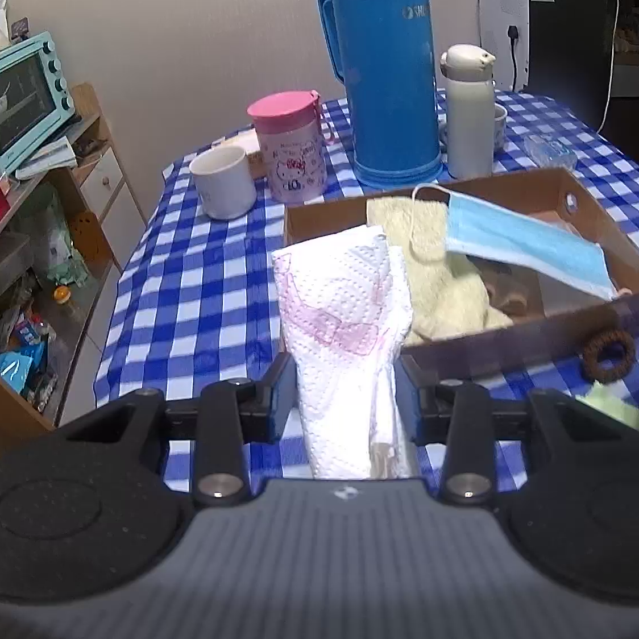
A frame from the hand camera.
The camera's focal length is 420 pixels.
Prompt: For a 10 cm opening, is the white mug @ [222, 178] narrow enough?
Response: Yep.

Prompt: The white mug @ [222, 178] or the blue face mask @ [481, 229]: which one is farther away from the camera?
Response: white mug

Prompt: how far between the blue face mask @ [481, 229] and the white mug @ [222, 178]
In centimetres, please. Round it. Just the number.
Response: 34

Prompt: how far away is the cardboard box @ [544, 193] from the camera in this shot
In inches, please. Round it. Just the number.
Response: 19

